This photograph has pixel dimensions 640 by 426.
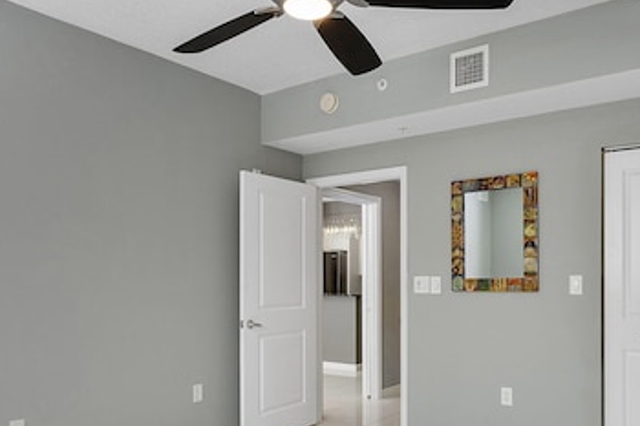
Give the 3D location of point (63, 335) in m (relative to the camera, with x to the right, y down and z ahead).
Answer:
(-1.43, 0.69, 3.15)

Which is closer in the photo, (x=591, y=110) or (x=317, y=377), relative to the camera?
(x=591, y=110)

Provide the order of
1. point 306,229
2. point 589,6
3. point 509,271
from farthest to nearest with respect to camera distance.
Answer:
point 306,229, point 509,271, point 589,6

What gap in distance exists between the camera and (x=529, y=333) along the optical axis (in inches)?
141

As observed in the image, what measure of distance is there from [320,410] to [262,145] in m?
2.21

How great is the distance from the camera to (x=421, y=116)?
373 cm

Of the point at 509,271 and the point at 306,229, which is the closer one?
the point at 509,271

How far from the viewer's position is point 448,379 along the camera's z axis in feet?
12.7

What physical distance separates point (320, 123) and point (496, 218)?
139cm

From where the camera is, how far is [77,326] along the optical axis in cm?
322

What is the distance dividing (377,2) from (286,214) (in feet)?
7.80

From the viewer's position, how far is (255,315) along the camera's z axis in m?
4.06

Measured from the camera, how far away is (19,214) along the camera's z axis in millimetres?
3030

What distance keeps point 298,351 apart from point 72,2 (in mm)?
2745

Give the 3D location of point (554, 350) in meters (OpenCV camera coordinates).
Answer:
(1.47, 0.86, 3.47)

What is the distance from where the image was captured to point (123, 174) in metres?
3.54

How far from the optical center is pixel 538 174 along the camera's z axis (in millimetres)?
3648

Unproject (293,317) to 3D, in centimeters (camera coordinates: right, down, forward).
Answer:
(-21, 82, 437)

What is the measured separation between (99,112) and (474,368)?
287 cm

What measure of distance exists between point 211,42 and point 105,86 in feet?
4.17

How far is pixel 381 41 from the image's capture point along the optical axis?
3.57 metres

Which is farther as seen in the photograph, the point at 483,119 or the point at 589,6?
the point at 483,119

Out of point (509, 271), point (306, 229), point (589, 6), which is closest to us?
point (589, 6)
